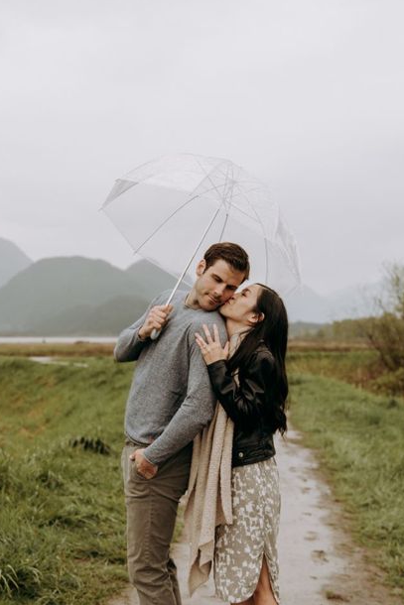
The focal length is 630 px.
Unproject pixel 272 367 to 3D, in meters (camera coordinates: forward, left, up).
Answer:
(2.91, -0.33, -0.30)

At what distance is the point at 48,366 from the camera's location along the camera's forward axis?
29625 mm

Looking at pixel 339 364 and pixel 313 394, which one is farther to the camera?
pixel 339 364

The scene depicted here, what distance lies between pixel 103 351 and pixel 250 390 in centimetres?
4363

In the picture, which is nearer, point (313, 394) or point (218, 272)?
point (218, 272)

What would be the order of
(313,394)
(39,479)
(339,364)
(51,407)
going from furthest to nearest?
(339,364) → (51,407) → (313,394) → (39,479)

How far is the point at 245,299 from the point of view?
3019 millimetres

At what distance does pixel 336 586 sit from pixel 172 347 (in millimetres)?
2872

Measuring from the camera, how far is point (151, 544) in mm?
2948

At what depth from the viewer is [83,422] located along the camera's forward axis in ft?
51.6

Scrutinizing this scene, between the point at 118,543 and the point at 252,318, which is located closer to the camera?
the point at 252,318

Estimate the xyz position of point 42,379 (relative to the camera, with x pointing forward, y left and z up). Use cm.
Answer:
(2823, 713, -343)

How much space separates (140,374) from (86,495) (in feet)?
11.7

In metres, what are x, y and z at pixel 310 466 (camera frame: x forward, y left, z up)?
(9.14, -1.57, -2.38)

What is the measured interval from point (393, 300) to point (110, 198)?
67.2 ft

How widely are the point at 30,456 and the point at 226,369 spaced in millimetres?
4880

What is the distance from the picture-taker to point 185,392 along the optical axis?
9.78 feet

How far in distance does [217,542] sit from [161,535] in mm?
268

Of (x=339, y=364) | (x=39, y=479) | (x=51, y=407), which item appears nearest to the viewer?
(x=39, y=479)

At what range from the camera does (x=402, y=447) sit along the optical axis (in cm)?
945

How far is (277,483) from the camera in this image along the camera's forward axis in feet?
10.1

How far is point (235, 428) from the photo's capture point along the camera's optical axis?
2.93 meters

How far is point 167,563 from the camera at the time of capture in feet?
10.1
